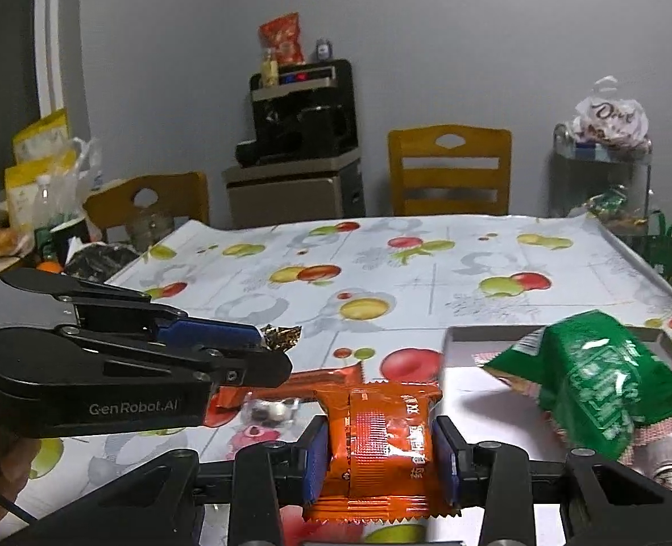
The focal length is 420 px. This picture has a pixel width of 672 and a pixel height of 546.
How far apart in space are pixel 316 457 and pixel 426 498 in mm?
40

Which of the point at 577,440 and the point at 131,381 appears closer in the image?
the point at 131,381

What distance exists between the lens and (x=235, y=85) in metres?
1.626

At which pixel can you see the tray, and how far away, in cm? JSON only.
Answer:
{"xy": [671, 344], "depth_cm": 25.4}

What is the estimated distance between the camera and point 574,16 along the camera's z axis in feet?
3.826

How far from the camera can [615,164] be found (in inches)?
48.79

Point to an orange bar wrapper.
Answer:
(312, 384)

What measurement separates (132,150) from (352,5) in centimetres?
97.5

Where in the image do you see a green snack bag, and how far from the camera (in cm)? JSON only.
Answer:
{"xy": [597, 384], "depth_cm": 19.5}

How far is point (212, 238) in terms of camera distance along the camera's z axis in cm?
85.4

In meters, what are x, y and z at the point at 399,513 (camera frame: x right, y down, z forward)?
(0.018, 0.072, 0.112)

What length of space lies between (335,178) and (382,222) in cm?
57.4

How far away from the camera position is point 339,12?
1.421m

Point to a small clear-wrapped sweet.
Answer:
(270, 410)

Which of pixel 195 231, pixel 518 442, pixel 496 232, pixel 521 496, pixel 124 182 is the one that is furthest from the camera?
pixel 124 182

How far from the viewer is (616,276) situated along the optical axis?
0.444 m

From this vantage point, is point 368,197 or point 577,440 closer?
point 577,440

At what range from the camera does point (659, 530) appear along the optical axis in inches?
1.68

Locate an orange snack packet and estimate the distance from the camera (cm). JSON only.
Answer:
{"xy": [384, 447], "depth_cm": 12.3}

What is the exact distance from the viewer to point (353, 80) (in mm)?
1503

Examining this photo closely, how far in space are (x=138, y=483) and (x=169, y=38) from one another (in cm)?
188.7

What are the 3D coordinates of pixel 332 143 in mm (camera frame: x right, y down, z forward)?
(-18, -460, 1460)
